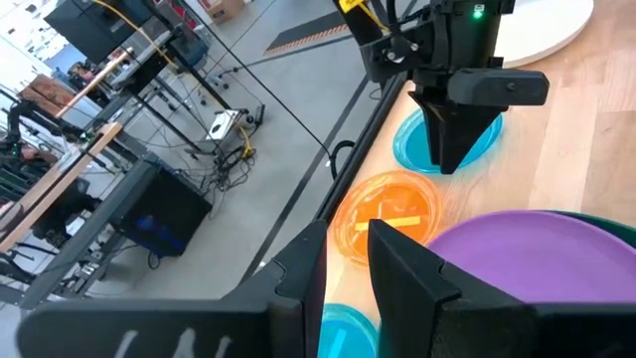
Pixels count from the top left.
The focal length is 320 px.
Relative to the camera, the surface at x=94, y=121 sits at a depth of 101 in.
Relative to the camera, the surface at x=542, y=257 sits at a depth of 11 in.
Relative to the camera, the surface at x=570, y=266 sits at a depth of 11 in.
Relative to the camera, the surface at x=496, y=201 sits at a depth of 15 in.
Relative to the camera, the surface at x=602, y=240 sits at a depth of 10 in.
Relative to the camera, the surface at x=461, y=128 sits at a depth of 11 in.
